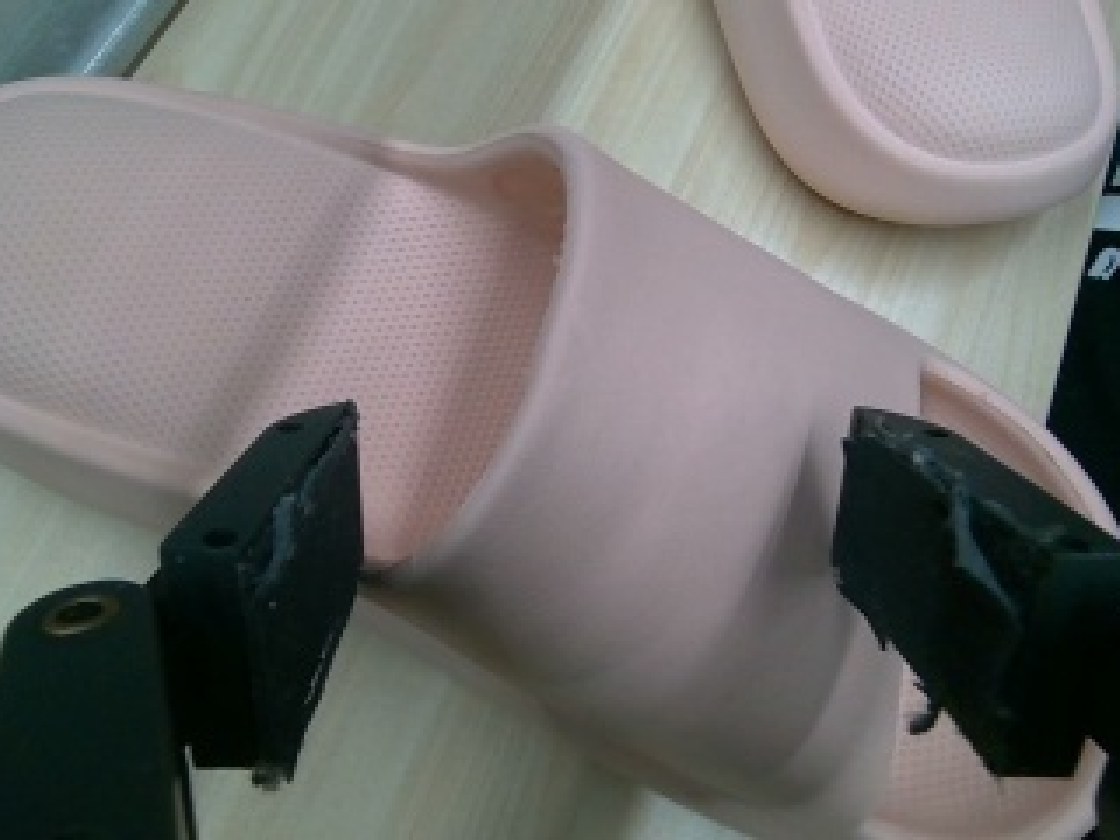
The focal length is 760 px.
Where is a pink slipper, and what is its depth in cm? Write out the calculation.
Pixel: (936, 103)
Edge pixels: (757, 112), (1118, 112)
Size in pixels = 1118 - 757 = 361 px
Actual size: about 8.4 cm
Distance = focal length * actual size / size in pixels = 760 * 8.4 / 361 = 17.7 cm
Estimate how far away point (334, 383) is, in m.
0.154
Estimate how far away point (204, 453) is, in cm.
14.2
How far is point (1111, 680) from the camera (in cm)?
6.7
